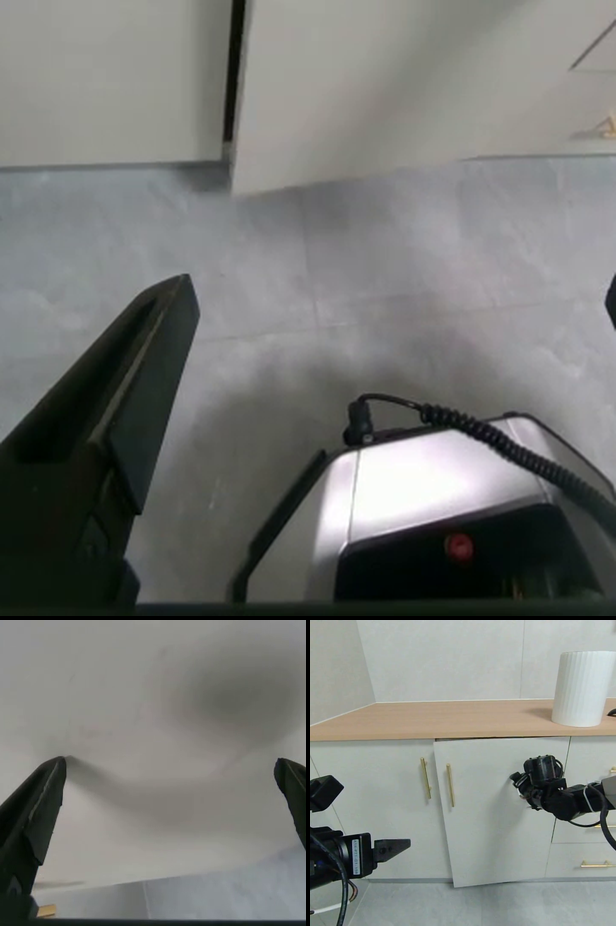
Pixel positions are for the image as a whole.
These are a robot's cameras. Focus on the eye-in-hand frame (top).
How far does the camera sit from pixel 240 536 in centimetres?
74.1

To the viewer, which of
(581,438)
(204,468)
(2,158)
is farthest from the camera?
(581,438)

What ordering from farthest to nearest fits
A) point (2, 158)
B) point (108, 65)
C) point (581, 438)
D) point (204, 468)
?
point (581, 438), point (204, 468), point (2, 158), point (108, 65)

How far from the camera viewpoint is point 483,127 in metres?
0.750

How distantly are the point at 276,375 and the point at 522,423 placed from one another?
1.162ft

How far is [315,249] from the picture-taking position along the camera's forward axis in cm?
86.2

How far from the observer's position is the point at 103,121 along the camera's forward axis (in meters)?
0.624

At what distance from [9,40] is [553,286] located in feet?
2.694

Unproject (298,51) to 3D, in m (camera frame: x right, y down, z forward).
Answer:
(-0.009, -0.253, 0.556)

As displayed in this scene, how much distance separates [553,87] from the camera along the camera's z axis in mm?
673

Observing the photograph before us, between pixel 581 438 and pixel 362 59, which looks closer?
pixel 362 59

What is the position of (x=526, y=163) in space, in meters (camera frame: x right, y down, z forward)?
(0.393, -0.262, 0.977)

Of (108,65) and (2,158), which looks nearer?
(108,65)

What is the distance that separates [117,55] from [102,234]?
0.323 m

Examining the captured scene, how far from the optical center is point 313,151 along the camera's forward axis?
2.473 ft

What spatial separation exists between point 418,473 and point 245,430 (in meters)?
0.292

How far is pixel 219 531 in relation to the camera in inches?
29.07

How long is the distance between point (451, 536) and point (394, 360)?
331 mm

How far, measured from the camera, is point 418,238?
0.898m

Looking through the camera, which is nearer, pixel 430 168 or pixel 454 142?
pixel 454 142

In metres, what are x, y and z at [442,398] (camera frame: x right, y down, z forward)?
(0.206, 0.138, 0.842)

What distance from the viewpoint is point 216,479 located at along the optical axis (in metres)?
0.753

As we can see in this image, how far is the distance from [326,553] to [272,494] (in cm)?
24.5
